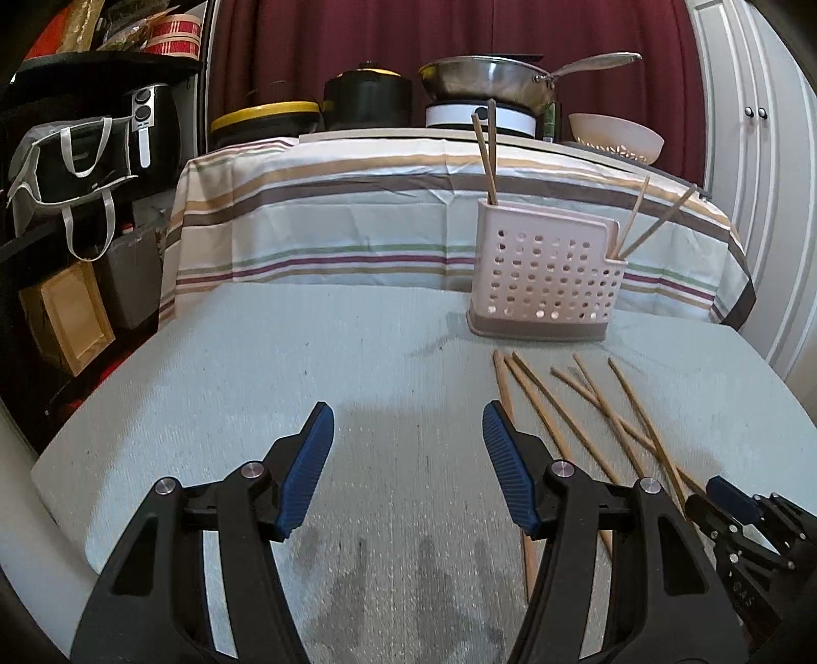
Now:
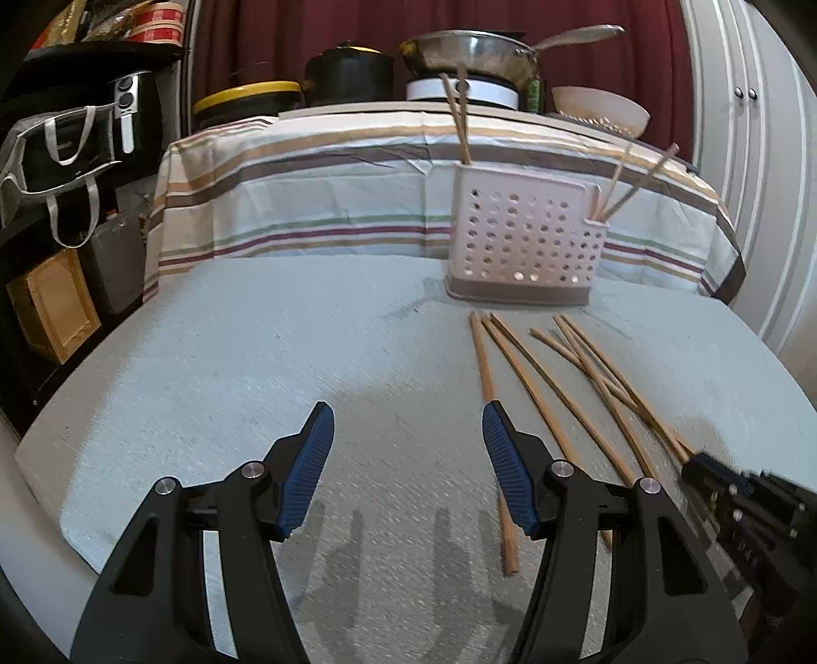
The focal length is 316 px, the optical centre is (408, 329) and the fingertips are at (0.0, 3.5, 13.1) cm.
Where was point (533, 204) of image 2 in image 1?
[556, 244]
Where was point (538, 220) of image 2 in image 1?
[561, 260]
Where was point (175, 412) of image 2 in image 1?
[205, 447]
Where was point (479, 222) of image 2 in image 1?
[504, 262]
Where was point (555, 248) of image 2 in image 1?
[576, 287]
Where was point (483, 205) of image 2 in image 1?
[508, 245]
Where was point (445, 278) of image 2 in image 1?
[467, 313]
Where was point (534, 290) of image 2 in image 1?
[554, 327]
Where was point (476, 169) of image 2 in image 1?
[502, 209]
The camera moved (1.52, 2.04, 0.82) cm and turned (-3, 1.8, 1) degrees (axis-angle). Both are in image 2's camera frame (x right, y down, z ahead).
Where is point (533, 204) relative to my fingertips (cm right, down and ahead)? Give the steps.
In image 1: (556, 244)
Lens distortion: too large to triangulate
Depth ≈ 27.7 cm
Right of the camera ≈ 12.4 cm
Down from the camera ≈ -12.4 cm
From the fingertips = (right, down, depth) - fingertips = (12.4, -12.4, 27.7) - (0.0, 3.5, 13.1) = (12.4, -15.9, 14.6) cm
Between the fingers? no
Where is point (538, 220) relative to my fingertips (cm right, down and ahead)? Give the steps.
In image 1: (561, 260)
Lens distortion: too large to triangulate
Depth ≈ 28.6 cm
Right of the camera ≈ 13.2 cm
Down from the camera ≈ -11.0 cm
From the fingertips = (right, down, depth) - fingertips = (13.2, -11.0, 28.6) - (0.0, 3.5, 13.1) = (13.2, -14.5, 15.5) cm
Between the fingers? no
